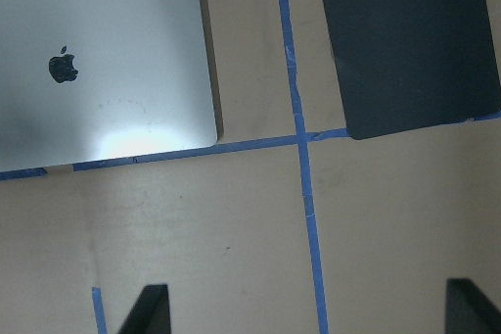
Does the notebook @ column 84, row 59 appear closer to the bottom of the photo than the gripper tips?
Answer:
no
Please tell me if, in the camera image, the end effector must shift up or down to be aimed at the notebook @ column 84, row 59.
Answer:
up
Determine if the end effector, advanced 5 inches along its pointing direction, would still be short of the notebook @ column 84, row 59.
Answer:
yes
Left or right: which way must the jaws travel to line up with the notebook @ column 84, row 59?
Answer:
left
